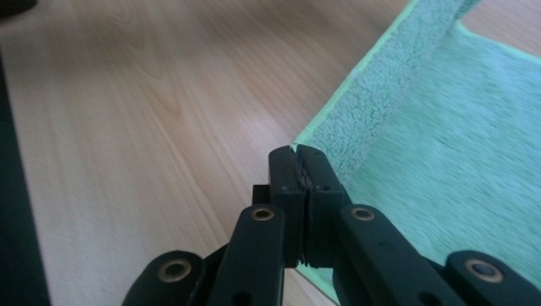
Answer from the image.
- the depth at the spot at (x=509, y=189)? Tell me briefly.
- Approximately 17.0 cm.
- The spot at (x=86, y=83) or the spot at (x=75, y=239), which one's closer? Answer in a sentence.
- I'd say the spot at (x=75, y=239).
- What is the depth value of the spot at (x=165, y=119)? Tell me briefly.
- 19.3 cm.
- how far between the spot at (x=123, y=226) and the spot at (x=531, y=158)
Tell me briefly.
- ~25.9 cm
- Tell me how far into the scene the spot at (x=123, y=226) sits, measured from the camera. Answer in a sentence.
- I'd estimate 15.6 cm.
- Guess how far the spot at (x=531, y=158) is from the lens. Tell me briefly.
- About 18.1 cm from the camera.
